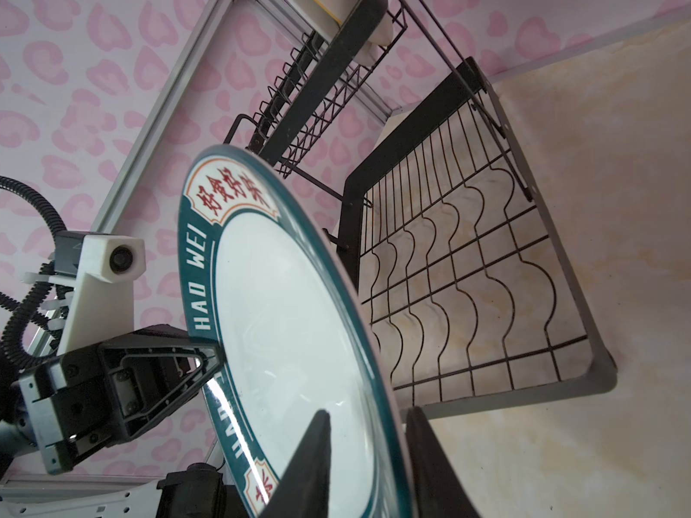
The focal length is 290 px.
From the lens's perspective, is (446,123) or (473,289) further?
(446,123)

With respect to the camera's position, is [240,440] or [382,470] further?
[240,440]

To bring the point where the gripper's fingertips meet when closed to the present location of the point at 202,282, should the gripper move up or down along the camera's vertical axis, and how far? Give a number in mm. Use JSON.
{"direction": "up", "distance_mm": 36}

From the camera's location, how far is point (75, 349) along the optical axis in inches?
8.15

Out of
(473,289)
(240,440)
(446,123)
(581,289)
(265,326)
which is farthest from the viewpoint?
(446,123)

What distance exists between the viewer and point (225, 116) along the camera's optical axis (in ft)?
2.082

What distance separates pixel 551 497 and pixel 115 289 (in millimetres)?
353

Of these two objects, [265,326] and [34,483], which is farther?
[34,483]

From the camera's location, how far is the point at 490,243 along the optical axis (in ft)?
0.982

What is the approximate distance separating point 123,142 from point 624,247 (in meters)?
0.764

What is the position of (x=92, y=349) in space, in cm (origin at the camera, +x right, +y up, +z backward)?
(-16.8, -5.6, -20.5)

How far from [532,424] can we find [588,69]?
0.360 meters

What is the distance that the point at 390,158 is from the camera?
52.2 cm

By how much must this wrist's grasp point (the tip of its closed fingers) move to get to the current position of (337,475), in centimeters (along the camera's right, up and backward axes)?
(-0.9, -3.7, -3.1)

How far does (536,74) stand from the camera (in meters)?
0.371

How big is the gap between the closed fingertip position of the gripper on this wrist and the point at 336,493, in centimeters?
5.5

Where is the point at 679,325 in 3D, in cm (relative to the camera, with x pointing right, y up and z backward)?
(22.6, -4.2, -18.0)

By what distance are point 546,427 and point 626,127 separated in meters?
0.265

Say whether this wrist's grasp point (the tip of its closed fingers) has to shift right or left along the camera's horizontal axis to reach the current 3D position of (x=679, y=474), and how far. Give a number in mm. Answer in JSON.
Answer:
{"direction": "right", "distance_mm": 193}

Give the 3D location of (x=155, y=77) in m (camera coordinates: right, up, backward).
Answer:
(-0.357, 0.323, -0.576)

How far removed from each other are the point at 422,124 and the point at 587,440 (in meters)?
0.430

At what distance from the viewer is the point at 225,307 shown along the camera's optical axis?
0.205m

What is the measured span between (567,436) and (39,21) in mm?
872

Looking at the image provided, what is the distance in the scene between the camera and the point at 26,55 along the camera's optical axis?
51.0 centimetres

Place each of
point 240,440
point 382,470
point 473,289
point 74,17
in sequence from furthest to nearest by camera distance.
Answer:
1. point 74,17
2. point 473,289
3. point 240,440
4. point 382,470

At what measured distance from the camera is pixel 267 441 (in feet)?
0.627

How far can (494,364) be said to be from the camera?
0.249 metres
